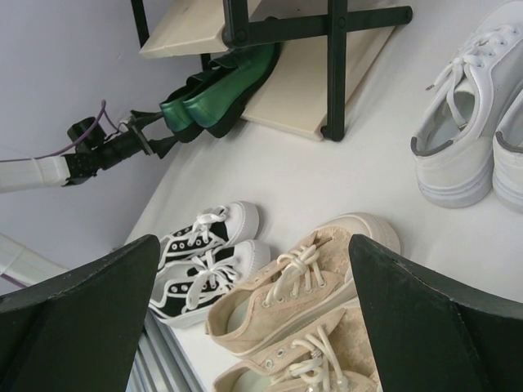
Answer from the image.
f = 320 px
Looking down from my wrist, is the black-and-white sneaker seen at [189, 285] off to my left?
Yes.
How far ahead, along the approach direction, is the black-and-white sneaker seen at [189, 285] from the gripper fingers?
Around 124 mm.
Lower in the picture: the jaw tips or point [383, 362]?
Point [383, 362].
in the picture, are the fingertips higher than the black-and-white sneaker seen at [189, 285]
Yes.
